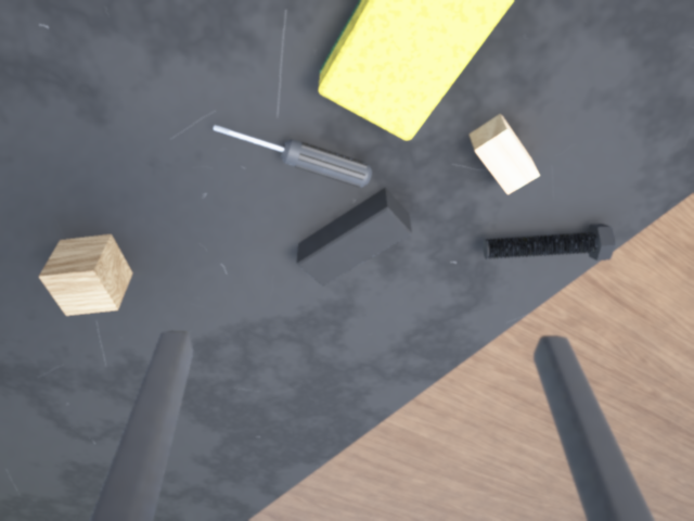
Question: How far forward, along the gripper's axis, is the sponge located at (405, 56) from the tips of the jaws?
Answer: 20.6 centimeters.

Question: how far left or right do the fingers have to go to be in line with the screwdriver
Answer: Left by 2.1 centimeters.

Question: How far off is the screwdriver from whoever took this picture?
Answer: 35.5 centimeters.

Question: Estimate how far the cube located at (87, 275) sits to the left or right of the gripper tips.
Answer: Left by 18.4 centimeters.

Question: I need the distance between the fingertips and the bolt.
Answer: 30.7 centimeters.

Question: Looking at the image, does the block located at (503, 154) sit to the right of the end effector?
Answer: Yep.

Question: Distance the end effector must still advance to draw level with the block located at (503, 154)?
Answer: 21.5 centimeters.

